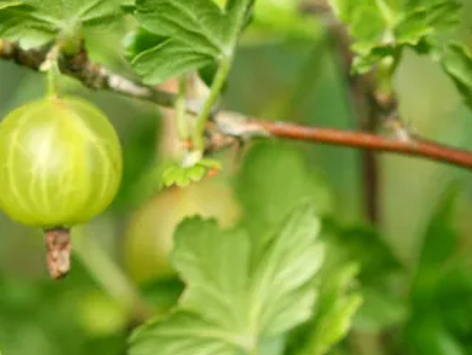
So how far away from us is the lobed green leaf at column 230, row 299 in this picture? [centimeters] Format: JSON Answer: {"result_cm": 20.2}
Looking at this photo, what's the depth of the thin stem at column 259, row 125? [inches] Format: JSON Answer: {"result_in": 7.4}
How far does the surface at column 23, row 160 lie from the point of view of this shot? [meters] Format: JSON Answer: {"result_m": 0.173}
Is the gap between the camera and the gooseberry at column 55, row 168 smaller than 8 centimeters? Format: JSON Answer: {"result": false}
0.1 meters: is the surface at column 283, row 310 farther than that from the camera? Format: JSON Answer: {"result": true}
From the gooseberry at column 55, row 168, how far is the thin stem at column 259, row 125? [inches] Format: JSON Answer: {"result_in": 1.0}
